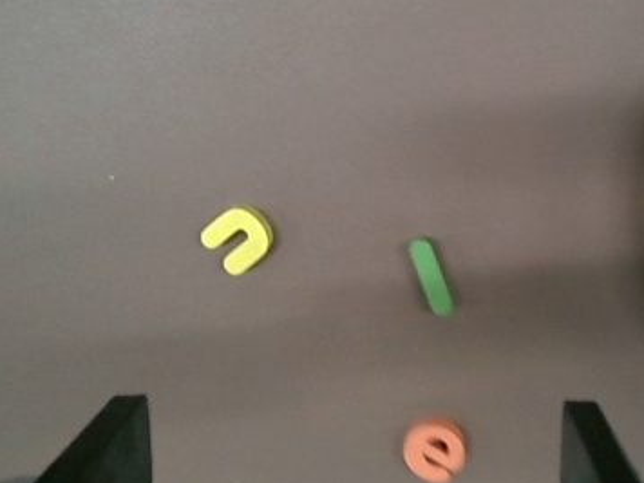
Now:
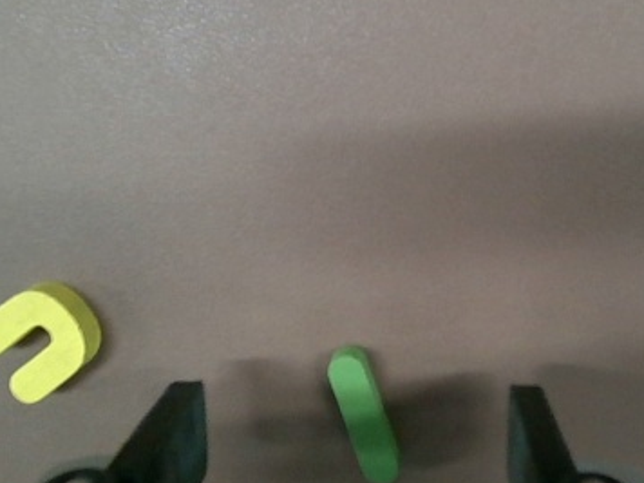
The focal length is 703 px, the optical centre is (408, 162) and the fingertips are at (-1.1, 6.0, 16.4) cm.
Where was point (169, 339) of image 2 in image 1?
[313, 235]
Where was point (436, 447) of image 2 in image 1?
[476, 294]
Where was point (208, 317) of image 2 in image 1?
[337, 222]
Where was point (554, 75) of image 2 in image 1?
[538, 75]
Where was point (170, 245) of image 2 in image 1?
[313, 180]
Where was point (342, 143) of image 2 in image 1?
[416, 118]
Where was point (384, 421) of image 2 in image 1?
[444, 279]
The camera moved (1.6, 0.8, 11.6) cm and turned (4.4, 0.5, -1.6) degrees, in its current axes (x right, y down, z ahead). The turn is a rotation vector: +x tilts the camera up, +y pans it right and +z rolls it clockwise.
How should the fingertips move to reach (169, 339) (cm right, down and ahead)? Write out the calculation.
Same point in image 1: (313, 235)
Lens distortion: small
Corrected for the turn = (313, 235) rotated by (-4.4, -0.5, 1.6) degrees = (303, 287)
Shift in x = 303 - 169 = 134 px
Pixels from centre = 303 - 408 = -105 px
Depth = (focal length * move right - pixels from centre * move ahead) / shift = (703 * 1.6 - (-105) * 11.6) / 134 = (1124.8 - (-1218)) / 134 = 2342.8 / 134 = 17.5 cm
Right of the camera = (x - centre x) * depth / focal length = (169 - 408) * 17.5 / 703 = -5.9 cm
Down from the camera = (y - centre y) * depth / focal length = (339 - 162) * 17.5 / 703 = 4.4 cm
Offset = (right, down, depth) - fingertips = (-5.9, 4.4, 17.5) - (-1.1, 6.0, 16.4) = (-4.8, -1.6, 1.1) cm
Would the fingertips close on that exact spot? maybe
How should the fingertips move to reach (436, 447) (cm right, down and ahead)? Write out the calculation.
Same point in image 1: (476, 294)
Lens distortion: small
Corrected for the turn = (476, 294) rotated by (-4.4, -0.5, 1.6) degrees = (466, 352)
Shift in y = 352 - 447 = -95 px
Pixels from centre = 352 - 162 = 190 px
Depth = (focal length * move down - pixels from centre * move ahead) / shift = (703 * 0.8 - 190 * 11.6) / (-95) = (562.4 - 2204) / (-95) = -1641.6 / (-95) = 17.3 cm
Right of the camera = (x - centre x) * depth / focal length = (436 - 408) * 17.3 / 703 = 0.7 cm
Down from the camera = (y - centre y) * depth / focal length = (447 - 162) * 17.3 / 703 = 7.0 cm
Offset = (right, down, depth) - fingertips = (0.7, 7.0, 17.3) - (-1.1, 6.0, 16.4) = (1.8, 1.0, 0.9) cm
Would the fingertips close on that exact spot? maybe
